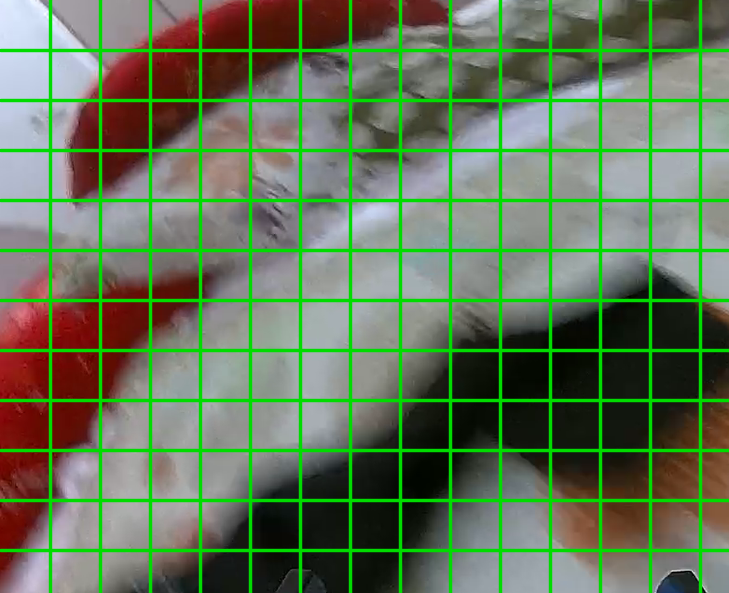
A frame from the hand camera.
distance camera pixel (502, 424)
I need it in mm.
248
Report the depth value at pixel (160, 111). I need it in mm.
722
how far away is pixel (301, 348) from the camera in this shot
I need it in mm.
431
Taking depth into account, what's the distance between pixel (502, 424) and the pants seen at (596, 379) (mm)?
48
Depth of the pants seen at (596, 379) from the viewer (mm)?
227
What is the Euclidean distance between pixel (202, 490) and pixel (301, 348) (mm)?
133
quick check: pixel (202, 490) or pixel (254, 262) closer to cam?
pixel (202, 490)
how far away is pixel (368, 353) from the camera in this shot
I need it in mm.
368
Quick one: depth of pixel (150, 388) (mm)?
661
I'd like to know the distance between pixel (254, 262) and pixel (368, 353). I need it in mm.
318
